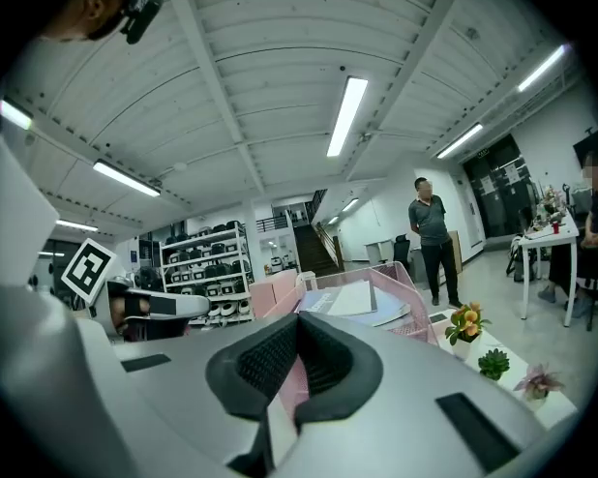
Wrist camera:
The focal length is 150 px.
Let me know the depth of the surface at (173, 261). 279 centimetres
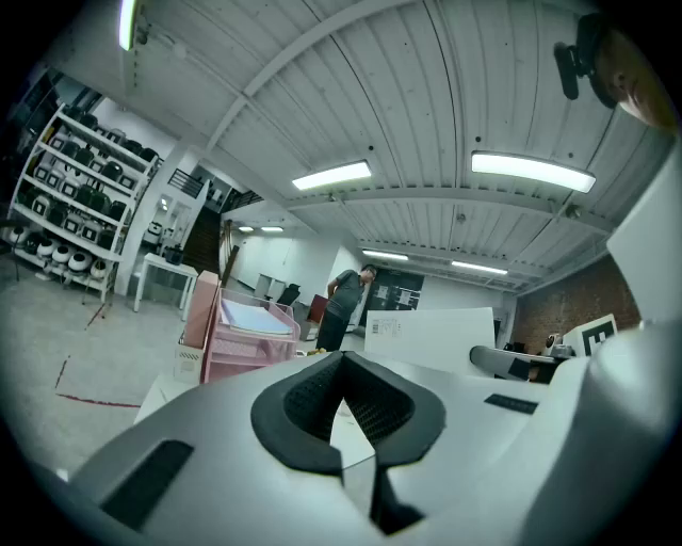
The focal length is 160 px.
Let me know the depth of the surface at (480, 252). 281 centimetres
